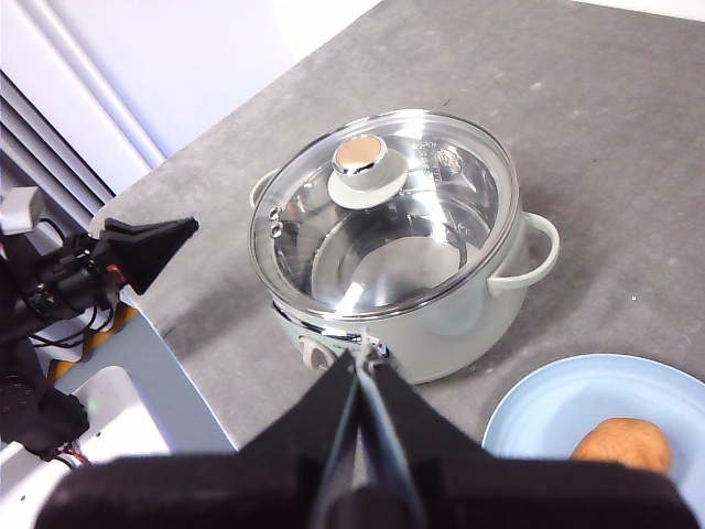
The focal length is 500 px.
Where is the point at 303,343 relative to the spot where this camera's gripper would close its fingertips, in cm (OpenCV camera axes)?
(-4.8, 4.0, 27.6)

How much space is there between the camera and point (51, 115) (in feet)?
3.943

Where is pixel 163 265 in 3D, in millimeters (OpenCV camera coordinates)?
(-193, 2, 486)

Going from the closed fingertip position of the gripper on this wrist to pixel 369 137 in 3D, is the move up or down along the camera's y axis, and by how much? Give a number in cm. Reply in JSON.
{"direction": "up", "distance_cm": 12.7}

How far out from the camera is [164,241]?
0.475 m

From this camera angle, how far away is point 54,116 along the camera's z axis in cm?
120.7

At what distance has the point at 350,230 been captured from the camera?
0.531m

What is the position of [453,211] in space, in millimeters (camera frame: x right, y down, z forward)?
(94, -53, 509)

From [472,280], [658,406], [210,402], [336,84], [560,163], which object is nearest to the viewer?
[472,280]

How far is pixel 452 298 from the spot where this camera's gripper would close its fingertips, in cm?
23.9

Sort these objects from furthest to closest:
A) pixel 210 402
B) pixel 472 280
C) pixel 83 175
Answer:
pixel 83 175 → pixel 210 402 → pixel 472 280

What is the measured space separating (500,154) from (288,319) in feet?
0.744

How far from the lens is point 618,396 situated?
40.0cm

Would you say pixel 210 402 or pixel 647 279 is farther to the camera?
pixel 210 402

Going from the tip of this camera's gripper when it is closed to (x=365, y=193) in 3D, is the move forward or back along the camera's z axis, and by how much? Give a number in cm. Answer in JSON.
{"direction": "forward", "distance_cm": 26.1}

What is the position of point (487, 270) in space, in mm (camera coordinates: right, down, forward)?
(94, 6, 368)

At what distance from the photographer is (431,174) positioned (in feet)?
1.652

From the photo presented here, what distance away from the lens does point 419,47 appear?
0.814 meters

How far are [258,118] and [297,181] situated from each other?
39.7 centimetres

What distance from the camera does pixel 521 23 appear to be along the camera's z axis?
769 millimetres

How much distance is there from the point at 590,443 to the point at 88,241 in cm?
44.4

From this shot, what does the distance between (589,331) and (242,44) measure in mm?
1320

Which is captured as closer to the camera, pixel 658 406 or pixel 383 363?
pixel 383 363

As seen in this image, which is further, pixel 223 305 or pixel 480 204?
pixel 223 305

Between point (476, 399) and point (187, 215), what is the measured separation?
0.486 m

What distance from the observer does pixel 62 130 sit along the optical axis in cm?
123.5

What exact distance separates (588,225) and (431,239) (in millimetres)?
161
